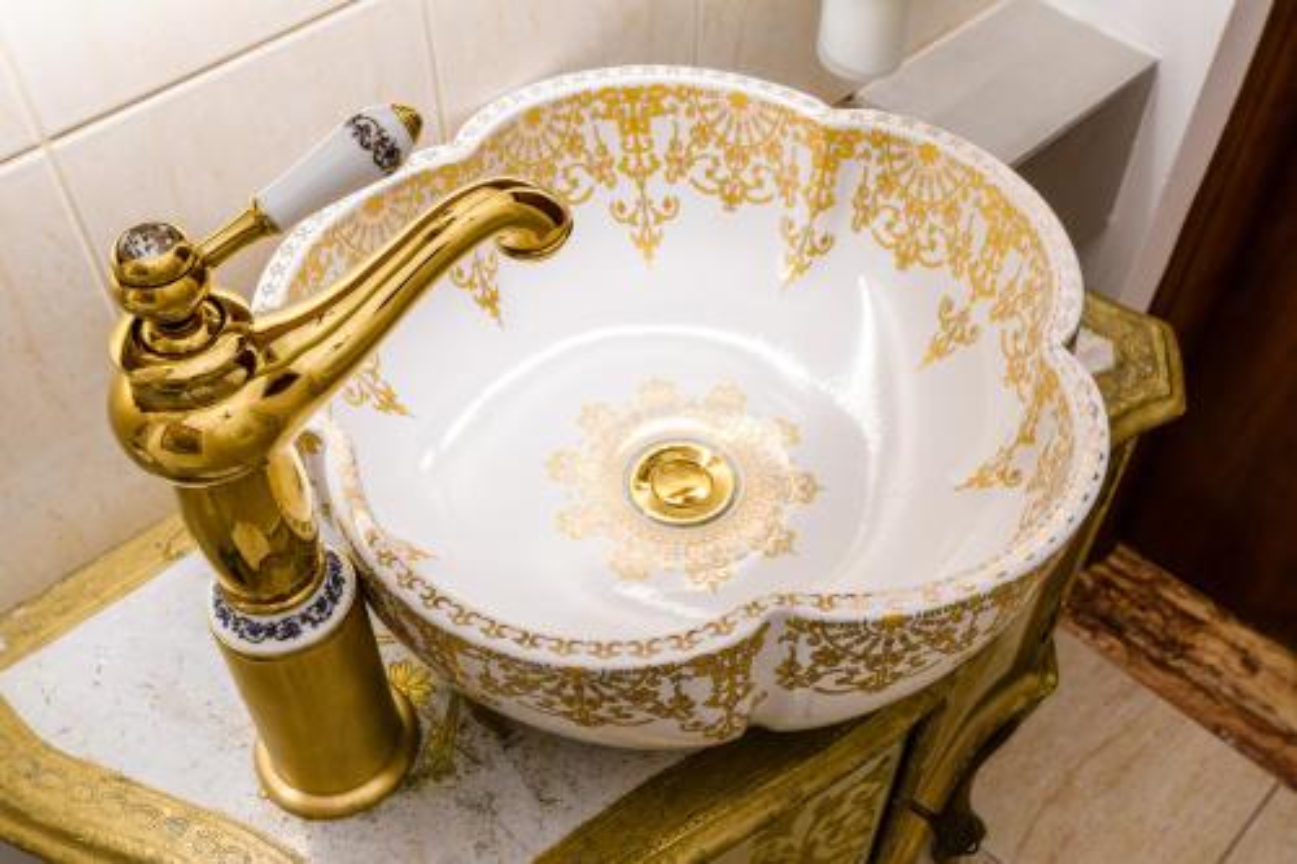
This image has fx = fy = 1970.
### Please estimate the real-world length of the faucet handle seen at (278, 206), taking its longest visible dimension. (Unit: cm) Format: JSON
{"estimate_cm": 15.0}

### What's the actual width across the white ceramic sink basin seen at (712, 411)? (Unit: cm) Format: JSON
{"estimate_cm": 43.3}

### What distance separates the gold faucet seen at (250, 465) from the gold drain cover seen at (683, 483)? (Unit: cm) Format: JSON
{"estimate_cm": 32.4}

